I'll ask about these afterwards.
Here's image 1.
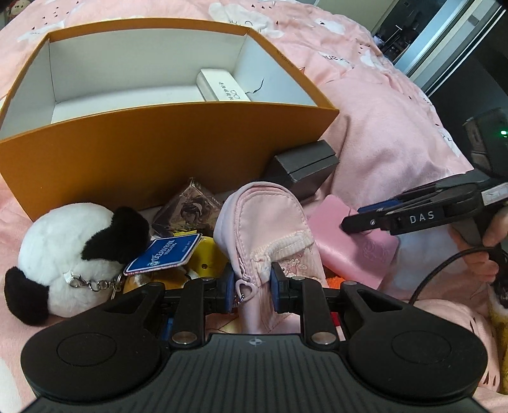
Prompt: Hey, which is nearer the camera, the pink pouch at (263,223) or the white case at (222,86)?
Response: the pink pouch

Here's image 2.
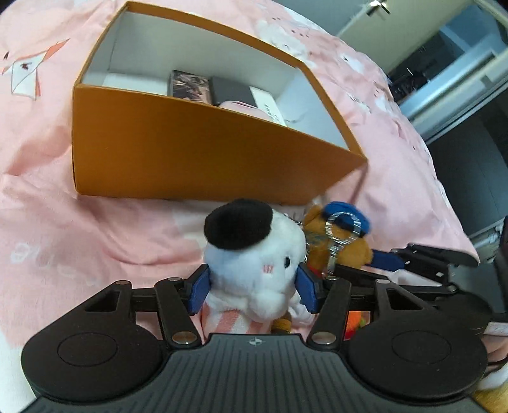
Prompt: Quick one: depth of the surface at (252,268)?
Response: ~125 millimeters

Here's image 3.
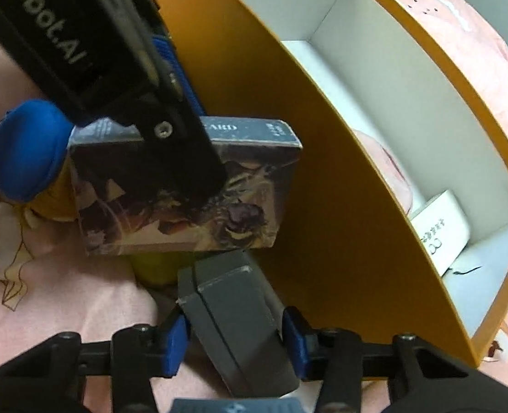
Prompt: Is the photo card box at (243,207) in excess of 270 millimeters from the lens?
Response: no

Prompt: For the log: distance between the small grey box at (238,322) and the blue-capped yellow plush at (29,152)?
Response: ~121 millimeters

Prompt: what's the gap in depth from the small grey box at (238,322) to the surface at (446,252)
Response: ~141 millimeters

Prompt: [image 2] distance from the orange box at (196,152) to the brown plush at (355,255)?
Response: ~156 millimeters

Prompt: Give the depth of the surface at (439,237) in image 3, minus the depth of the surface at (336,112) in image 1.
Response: 53 millimeters

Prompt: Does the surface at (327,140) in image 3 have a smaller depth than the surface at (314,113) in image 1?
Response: yes

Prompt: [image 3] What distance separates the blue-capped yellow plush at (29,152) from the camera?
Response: ~133 millimeters

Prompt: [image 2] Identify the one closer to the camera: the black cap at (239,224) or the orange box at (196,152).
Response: the black cap

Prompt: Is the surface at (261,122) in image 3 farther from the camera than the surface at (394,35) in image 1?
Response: no

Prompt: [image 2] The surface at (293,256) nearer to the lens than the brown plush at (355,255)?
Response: yes

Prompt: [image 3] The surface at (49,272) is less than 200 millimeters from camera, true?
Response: yes

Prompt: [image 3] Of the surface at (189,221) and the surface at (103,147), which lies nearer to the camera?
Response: the surface at (103,147)

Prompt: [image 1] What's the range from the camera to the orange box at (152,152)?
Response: ~156 millimeters

